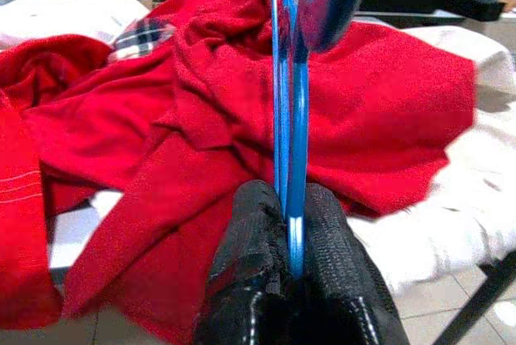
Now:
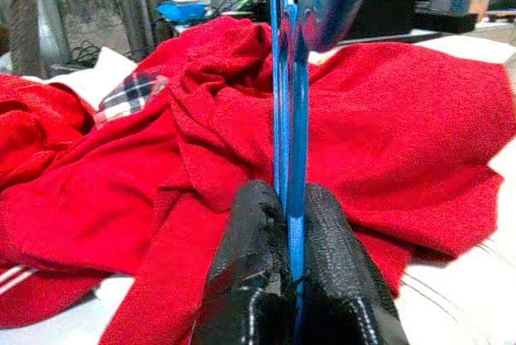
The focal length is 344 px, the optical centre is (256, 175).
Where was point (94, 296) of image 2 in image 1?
[88, 204]
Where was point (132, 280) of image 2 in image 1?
[120, 195]
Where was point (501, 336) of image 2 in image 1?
[402, 277]
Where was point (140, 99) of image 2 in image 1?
[149, 44]
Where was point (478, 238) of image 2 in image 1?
[404, 203]
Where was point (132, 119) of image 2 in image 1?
[138, 62]
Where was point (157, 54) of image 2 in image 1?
[170, 3]
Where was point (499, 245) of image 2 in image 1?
[420, 212]
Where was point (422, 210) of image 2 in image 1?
[365, 175]
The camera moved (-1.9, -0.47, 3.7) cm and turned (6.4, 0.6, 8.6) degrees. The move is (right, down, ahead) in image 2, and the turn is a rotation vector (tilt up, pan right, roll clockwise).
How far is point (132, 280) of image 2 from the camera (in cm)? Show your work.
Match in image 1: (120, 195)
Lens distortion: small
Without the rotation = (120, 195) rotated by (-6.4, -0.6, -8.6) degrees = (121, 255)
Shift in y = 255 - 280 = -25 px
Pixels from centre = 255 - 175 = 80 px
Depth = (focal length · move down - pixels from centre · move ahead) / shift = (344 · (-0.47) - 80 · 3.7) / (-25) = (-161.68 - 296) / (-25) = -457.68 / (-25) = 18.3 cm
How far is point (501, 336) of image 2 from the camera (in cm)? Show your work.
Match in image 1: (402, 277)
Lens distortion: small
Without the rotation = (402, 277) rotated by (-6.4, -0.6, -8.6) degrees = (420, 296)
Shift in x = 420 - 501 = -81 px
Pixels from centre = 420 - 256 = 164 px
Depth = (focal length · move right - pixels from centre · move ahead) / shift = (344 · (-1.9) - 164 · 3.7) / (-81) = (-653.6 - 606.8) / (-81) = -1260.4 / (-81) = 15.6 cm
